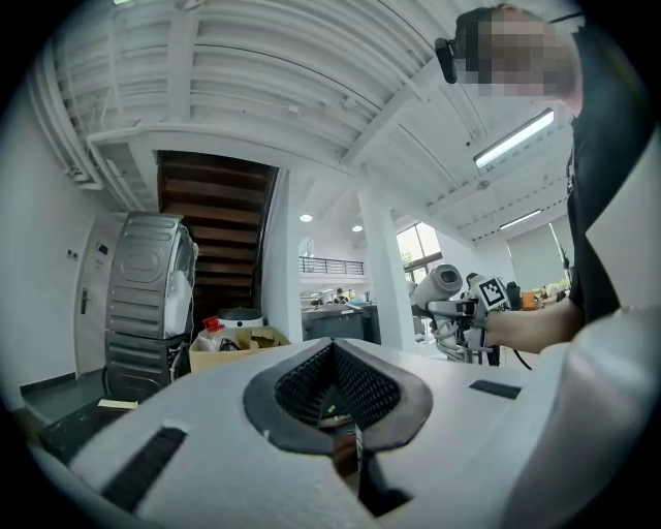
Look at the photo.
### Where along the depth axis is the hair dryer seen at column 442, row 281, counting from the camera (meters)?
0.28

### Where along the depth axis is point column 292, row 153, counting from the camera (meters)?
1.22

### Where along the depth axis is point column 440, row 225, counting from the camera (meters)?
2.82

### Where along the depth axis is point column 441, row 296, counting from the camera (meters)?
0.28

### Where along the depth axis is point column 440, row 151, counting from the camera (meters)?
1.42

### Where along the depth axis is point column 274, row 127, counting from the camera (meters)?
1.13

